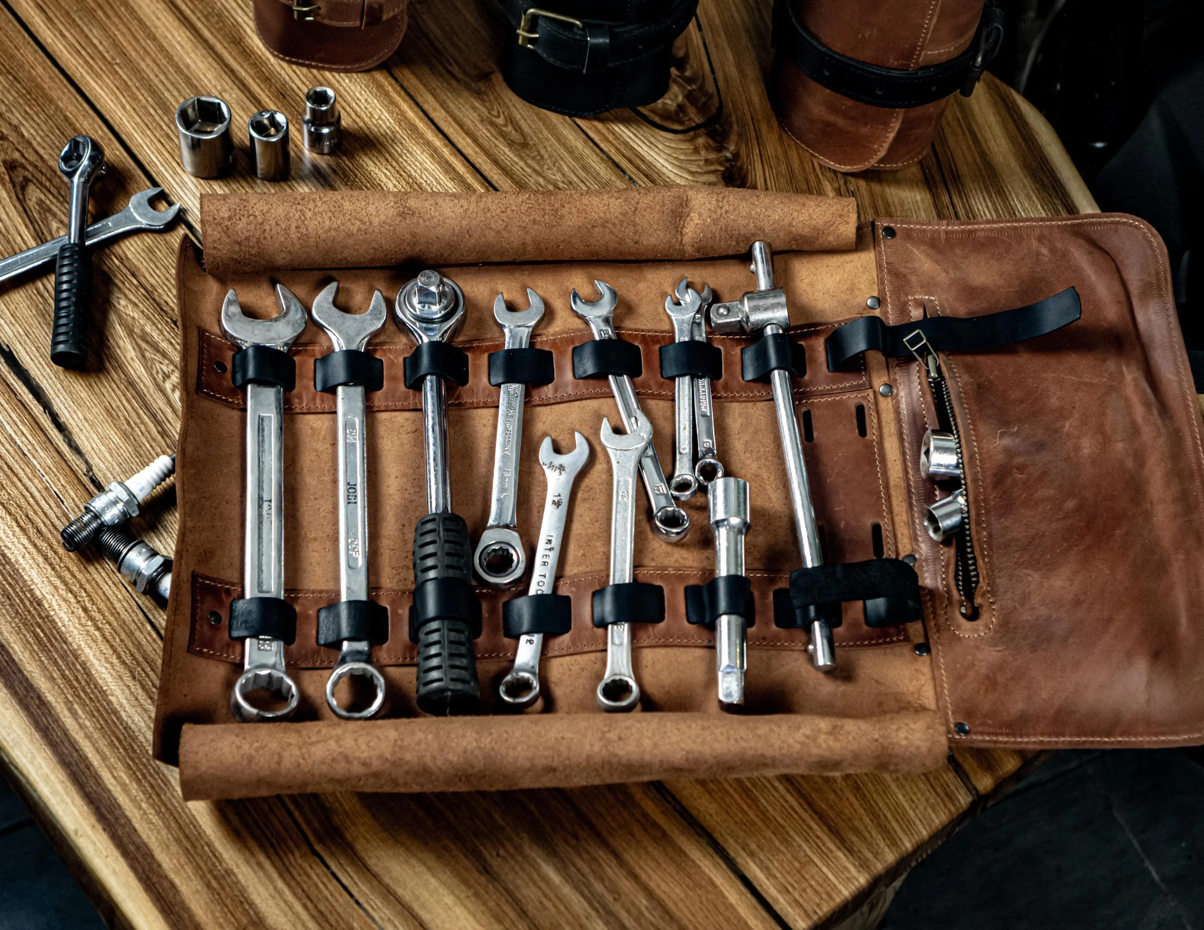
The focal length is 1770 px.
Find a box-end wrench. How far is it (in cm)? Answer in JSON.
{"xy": [350, 495], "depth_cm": 97.5}
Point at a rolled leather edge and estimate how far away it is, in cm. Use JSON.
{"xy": [547, 753], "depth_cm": 90.6}
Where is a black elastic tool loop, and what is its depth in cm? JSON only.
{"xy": [628, 604], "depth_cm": 96.1}
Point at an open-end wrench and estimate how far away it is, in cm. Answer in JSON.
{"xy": [265, 504], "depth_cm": 96.1}
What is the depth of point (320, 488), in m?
0.985
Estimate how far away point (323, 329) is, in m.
1.026
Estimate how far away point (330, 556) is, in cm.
96.9
